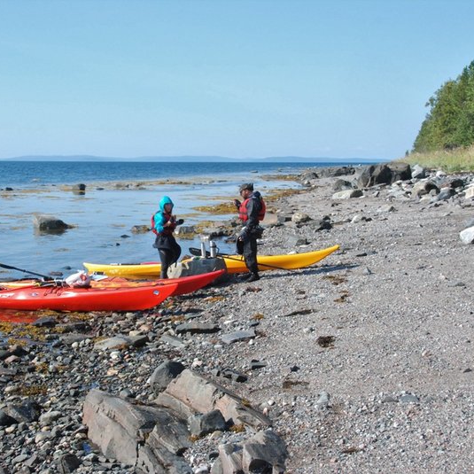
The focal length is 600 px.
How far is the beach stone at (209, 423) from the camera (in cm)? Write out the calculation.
Endpoints: (188, 430), (225, 418)
Actual size ≈ 38.4 cm
Apparent size = √((225 - 188)² + (430 - 418)²) = 39 px
Depth = focal length × actual size / apparent size = 600 × 38.4 / 39 = 590.8 cm
